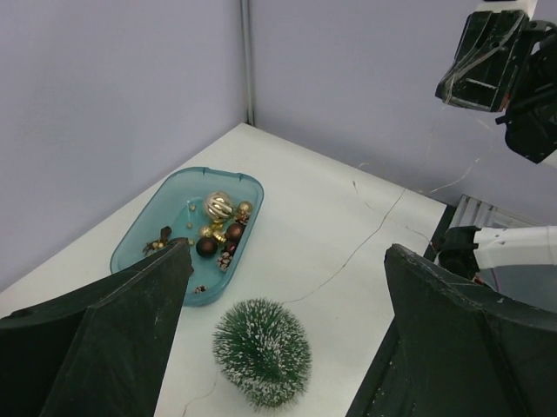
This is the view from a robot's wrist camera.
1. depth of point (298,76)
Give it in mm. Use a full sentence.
The distance from the camera to point (298,76) comes out to 1004 mm.
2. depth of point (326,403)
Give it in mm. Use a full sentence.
The distance from the camera to point (326,403) comes out to 572 mm.
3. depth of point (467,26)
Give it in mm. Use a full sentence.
The distance from the camera to point (467,26) comes out to 374 mm.
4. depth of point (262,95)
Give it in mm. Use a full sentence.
The distance from the camera to point (262,95) comes out to 1127 mm.
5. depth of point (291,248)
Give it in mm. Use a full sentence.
The distance from the camera to point (291,248) comes out to 801 mm.
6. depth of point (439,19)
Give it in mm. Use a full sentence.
The distance from the camera to point (439,19) comes out to 719 mm.
